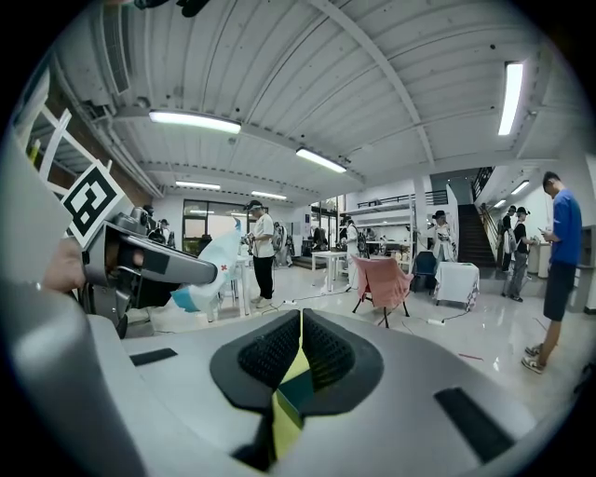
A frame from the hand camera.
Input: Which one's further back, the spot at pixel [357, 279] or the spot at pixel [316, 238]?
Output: the spot at pixel [316, 238]
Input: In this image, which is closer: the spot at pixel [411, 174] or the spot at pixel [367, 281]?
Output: the spot at pixel [367, 281]
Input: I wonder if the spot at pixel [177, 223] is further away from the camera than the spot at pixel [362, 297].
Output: yes
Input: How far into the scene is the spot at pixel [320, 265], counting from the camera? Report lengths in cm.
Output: 540 centimeters
